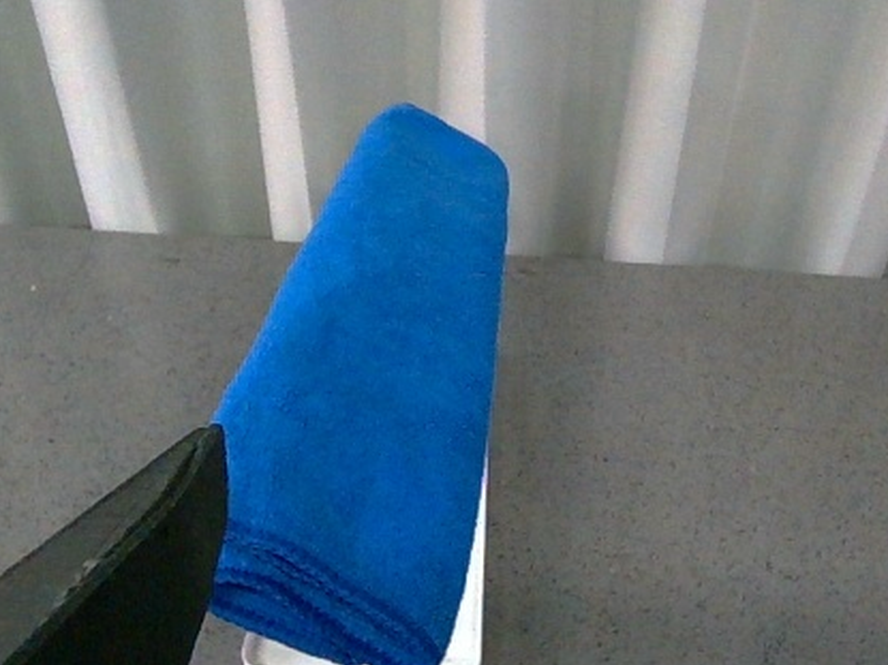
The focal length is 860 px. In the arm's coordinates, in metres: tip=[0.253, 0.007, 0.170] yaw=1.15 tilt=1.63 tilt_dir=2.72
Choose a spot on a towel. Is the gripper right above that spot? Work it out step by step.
Towel: pixel (377, 390)
Going straight down, the gripper lands: below the picture
Gap right in the picture: about -0.047 m
Gap up in the picture: about 0.178 m
Picture right, in the arm's axes = (cos(yaw), sin(yaw)) = (cos(1.15), sin(1.15)) = (0.408, 0.913)
Picture up, in the arm's axes = (-sin(yaw), cos(yaw)) = (-0.913, 0.408)
Move = gap right * picture right + gap up * picture up = -0.047 * (0.408, 0.913) + 0.178 * (-0.913, 0.408) = (-0.182, 0.030) m
Goal = tip + move = (0.253, 0.007) + (-0.182, 0.030) = (0.071, 0.037) m
Length of the move = sqrt((-0.182)^2 + 0.030^2) = 0.184 m
Lined up (within 0.02 m)? 0.184 >= 0.02, so no
